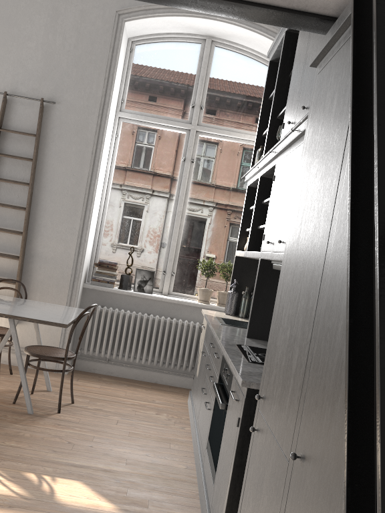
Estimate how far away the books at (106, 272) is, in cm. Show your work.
Opposite edges: (96, 271), (117, 273)
Physical span ≈ 24.0 cm
Span in the image = sqrt((117 - 96)^2 + (273 - 271)^2) = 21 px
Focal length ≈ 590 px
Distance = focal length * physical span / span in the image = 590 * 24.0 / 21 = 674.3 cm
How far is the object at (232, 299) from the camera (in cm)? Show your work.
Opposite edges: (234, 278), (230, 315)
Physical span ≈ 36.3 cm
Span in the image = sqrt((234 - 230)^2 + (315 - 278)^2) = 37 px
Distance = focal length * physical span / span in the image = 590 * 36.3 / 37 = 578.8 cm
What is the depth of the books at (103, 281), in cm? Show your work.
Opposite edges: (91, 281), (115, 282)
Physical span ≈ 26.9 cm
Span in the image = sqrt((115 - 91)^2 + (282 - 281)^2) = 24 px
Distance = focal length * physical span / span in the image = 590 * 26.9 / 24 = 661.3 cm
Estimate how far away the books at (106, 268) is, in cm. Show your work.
Opposite edges: (95, 267), (117, 269)
Physical span ≈ 24.2 cm
Span in the image = sqrt((117 - 95)^2 + (269 - 267)^2) = 22 px
Distance = focal length * physical span / span in the image = 590 * 24.2 / 22 = 649.0 cm
